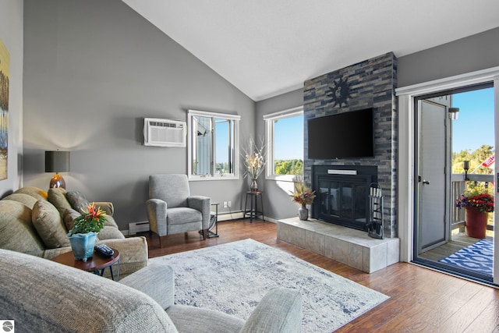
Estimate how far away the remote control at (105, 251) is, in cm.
182.5
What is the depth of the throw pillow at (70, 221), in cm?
224.0
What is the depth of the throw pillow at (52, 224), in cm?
196.6
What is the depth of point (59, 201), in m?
2.682
